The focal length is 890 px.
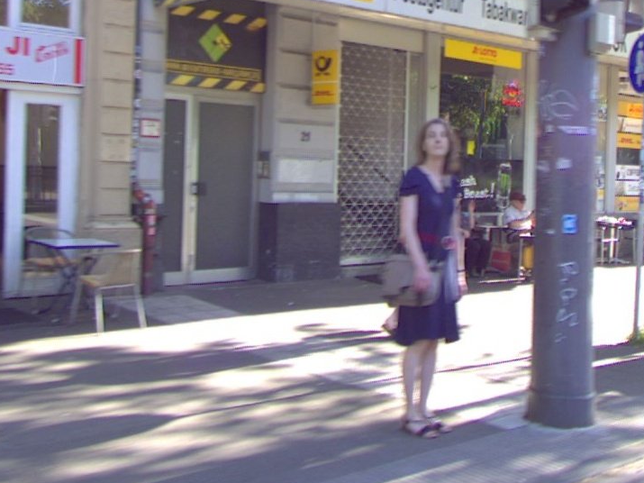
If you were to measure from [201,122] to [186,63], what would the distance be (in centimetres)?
71

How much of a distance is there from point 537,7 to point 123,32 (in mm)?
5599

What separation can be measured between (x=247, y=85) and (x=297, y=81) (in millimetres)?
701

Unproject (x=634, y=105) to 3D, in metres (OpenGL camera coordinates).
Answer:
(5.81, 2.43, -16.44)

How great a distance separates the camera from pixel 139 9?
9712 millimetres

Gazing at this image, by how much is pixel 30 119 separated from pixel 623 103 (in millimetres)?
10510

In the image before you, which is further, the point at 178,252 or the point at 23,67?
the point at 178,252

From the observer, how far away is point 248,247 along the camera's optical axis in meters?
11.4

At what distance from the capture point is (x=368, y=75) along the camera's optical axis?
13738 mm

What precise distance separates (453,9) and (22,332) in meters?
5.94

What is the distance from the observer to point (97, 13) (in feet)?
30.8

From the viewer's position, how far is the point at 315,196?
1167 centimetres

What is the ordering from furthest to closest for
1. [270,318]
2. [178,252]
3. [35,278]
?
[178,252], [35,278], [270,318]

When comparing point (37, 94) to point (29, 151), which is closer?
point (37, 94)

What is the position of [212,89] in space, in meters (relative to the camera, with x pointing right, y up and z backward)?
(-1.35, 1.78, -10.81)

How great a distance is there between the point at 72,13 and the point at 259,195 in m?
3.23

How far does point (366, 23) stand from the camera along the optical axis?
39.5ft

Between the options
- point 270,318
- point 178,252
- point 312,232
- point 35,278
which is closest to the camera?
point 270,318

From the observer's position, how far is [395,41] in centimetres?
1245

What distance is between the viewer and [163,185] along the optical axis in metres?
10.6

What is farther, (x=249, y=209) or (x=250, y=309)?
(x=249, y=209)

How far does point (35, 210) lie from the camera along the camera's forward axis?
32.9 feet

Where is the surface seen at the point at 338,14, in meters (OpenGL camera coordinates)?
(0.21, 2.87, -11.62)
